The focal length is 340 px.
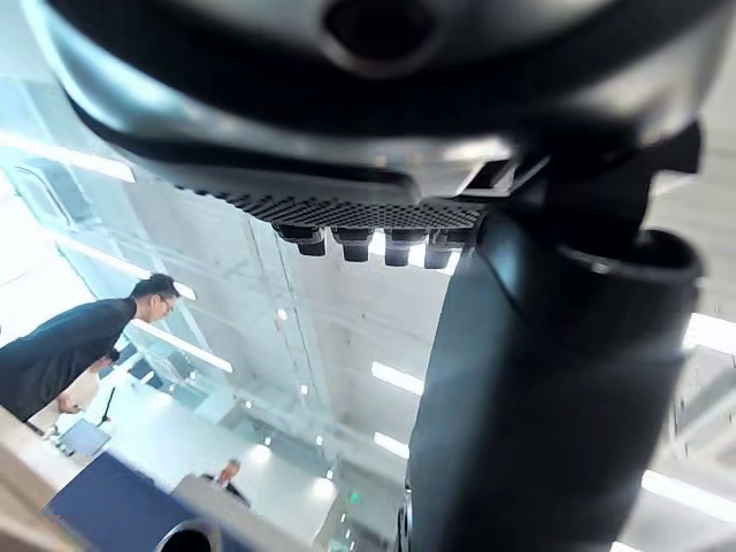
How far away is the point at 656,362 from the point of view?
42 mm

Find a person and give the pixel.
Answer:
(69,351)

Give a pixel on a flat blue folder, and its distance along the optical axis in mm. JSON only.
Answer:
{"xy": [104, 506], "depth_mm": 146}

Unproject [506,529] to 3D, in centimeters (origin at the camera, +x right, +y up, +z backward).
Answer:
(1.9, -3.7, -5.3)

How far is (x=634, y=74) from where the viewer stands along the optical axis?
0.038 metres

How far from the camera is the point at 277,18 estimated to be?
0.038m

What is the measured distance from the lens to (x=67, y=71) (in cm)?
4.3

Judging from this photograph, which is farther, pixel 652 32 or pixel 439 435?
pixel 439 435

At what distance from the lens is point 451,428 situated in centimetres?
5.6

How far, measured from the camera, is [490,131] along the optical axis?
0.043 m

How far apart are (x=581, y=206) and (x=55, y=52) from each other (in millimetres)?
69

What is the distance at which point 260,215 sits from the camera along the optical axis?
79 millimetres

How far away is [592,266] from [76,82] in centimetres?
7.0

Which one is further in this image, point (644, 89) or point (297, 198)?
point (297, 198)

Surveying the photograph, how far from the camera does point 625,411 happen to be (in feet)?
0.144

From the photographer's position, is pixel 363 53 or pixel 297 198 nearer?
pixel 363 53

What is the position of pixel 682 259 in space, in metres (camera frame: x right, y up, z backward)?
(0.039, 0.004, -0.044)

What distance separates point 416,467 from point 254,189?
0.199ft

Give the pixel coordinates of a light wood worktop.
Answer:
(14, 500)
